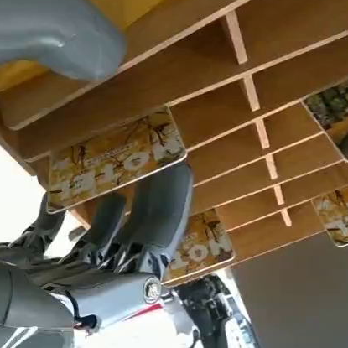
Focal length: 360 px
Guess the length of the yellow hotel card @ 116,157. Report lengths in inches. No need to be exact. 2 inches
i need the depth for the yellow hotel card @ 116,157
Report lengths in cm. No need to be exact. 14 centimeters
